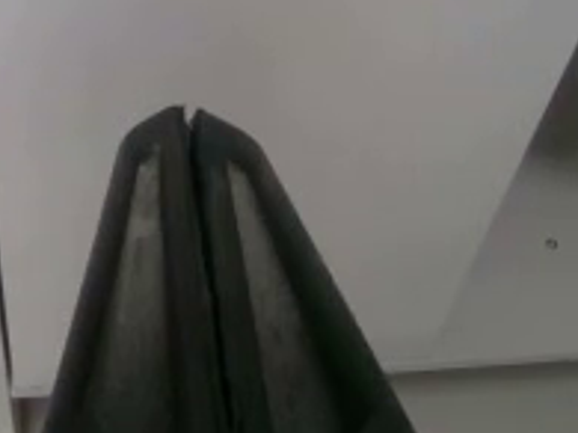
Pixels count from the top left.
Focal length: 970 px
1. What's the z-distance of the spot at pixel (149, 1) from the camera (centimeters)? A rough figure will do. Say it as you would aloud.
thirty-eight centimetres
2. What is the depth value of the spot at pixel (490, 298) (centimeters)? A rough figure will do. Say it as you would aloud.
sixty-nine centimetres
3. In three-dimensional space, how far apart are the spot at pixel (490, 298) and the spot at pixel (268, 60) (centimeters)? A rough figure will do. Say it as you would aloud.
thirty-three centimetres
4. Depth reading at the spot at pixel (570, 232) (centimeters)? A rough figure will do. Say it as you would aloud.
seventy-four centimetres
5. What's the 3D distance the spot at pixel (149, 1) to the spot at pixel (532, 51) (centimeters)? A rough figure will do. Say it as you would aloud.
eighteen centimetres
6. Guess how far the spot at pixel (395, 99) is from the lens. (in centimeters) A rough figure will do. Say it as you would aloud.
forty-five centimetres
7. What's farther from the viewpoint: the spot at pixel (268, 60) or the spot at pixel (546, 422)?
the spot at pixel (546, 422)
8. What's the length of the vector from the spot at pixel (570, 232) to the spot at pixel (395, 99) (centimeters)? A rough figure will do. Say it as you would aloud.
thirty-three centimetres
